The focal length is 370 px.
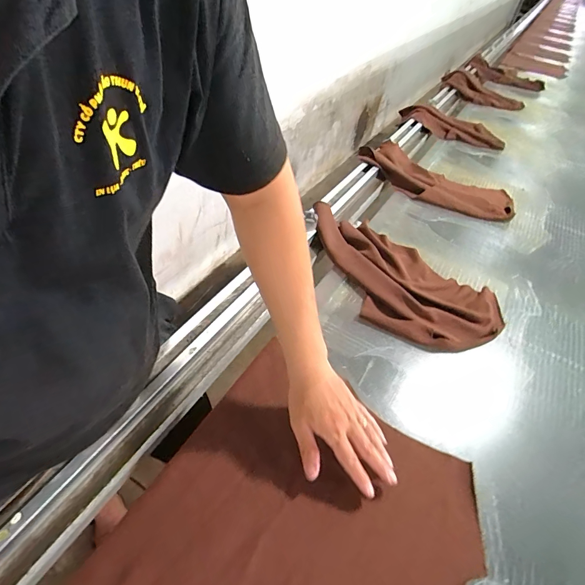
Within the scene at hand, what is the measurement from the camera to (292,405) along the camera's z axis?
1.579ft

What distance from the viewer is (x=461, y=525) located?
18.22 inches

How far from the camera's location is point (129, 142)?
9.65 inches

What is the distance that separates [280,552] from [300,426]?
0.148 metres

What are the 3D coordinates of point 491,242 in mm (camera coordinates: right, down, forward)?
(482, -122, 897)

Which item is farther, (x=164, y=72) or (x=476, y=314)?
(x=476, y=314)

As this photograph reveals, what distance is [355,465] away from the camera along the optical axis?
1.512 ft

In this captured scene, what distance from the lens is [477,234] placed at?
2.997 feet

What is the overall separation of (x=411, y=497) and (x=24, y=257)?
50.5 centimetres

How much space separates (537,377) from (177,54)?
2.287 ft

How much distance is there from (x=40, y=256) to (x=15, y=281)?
2.0 cm

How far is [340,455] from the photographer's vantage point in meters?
0.463

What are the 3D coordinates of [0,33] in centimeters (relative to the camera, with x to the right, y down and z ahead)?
(-11.6, -10.3, 14.7)

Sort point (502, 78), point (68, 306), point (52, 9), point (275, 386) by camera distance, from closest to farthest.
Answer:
point (52, 9) → point (68, 306) → point (275, 386) → point (502, 78)

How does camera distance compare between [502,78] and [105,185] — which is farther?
[502,78]

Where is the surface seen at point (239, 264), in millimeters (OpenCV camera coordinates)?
(-248, -131, 1745)

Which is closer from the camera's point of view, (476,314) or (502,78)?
(476,314)

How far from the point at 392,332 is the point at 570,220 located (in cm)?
78.7

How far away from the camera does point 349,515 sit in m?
0.482

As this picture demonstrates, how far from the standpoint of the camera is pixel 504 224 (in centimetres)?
97.6

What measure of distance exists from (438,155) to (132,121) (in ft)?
4.117

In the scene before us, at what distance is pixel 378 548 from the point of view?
457mm

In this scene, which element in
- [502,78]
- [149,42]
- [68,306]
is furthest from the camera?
[502,78]
